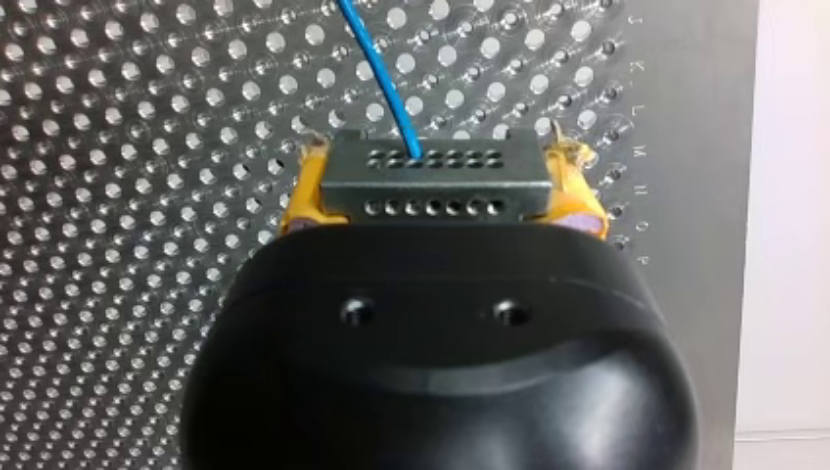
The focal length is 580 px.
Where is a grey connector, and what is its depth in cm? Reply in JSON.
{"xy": [435, 171], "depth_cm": 12.4}
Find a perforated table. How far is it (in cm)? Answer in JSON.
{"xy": [147, 196], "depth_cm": 33.5}
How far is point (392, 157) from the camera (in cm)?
13.0
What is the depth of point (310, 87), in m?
0.29
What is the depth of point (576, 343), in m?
0.07
